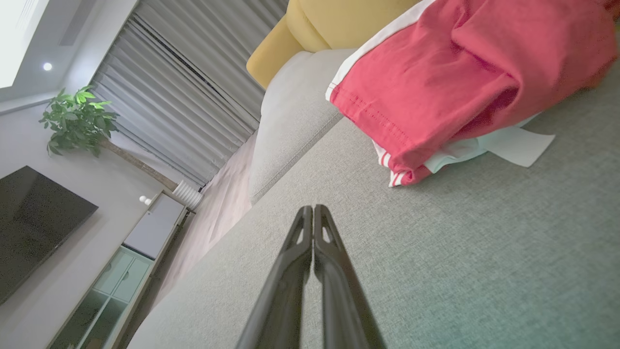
Question: The spot at pixel [245, 156] or the spot at pixel [106, 310], which one's closer?
Answer: The spot at pixel [106, 310].

Question: What distance separates the spot at pixel [296, 16] from the spot at pixel [245, 156]? Round it.
Answer: 1.8 m.

Question: How far away from the viewer does the spot at pixel [296, 16] sit? Round it.
Answer: 1.5 m.

Question: The spot at pixel [241, 160] vs the spot at pixel [440, 110], which is nearer the lens?
Answer: The spot at pixel [440, 110].

